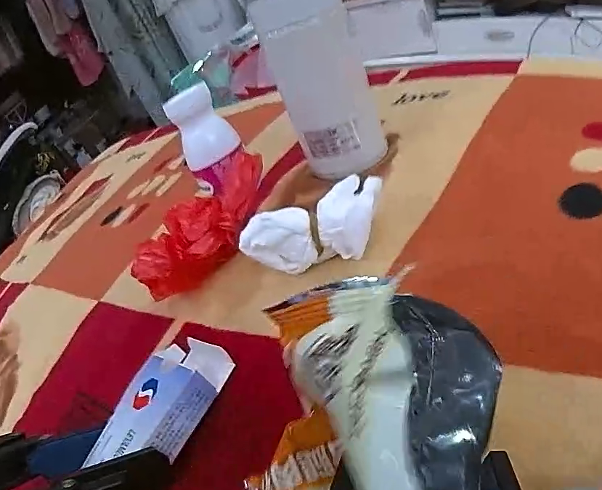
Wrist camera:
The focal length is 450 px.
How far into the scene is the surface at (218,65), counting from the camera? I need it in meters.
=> It's about 2.254 meters away.
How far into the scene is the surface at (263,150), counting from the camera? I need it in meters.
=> It's about 0.464 meters away.
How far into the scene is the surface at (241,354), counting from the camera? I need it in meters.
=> It's about 0.237 meters away.
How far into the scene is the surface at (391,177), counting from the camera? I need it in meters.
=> It's about 0.310 meters away.
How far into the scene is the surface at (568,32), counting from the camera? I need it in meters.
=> It's about 1.265 meters away.
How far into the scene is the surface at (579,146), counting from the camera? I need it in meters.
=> It's about 0.255 meters away.
